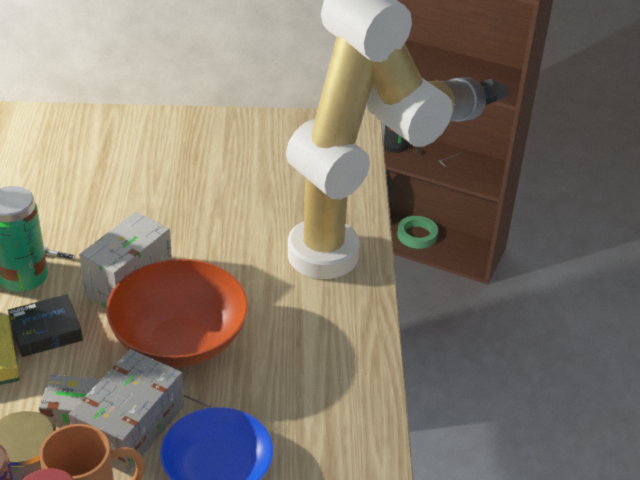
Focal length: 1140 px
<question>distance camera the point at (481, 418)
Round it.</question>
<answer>about 261 cm</answer>
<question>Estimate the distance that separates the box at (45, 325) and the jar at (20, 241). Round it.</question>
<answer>about 12 cm</answer>
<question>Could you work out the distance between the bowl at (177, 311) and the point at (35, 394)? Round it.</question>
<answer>about 23 cm</answer>
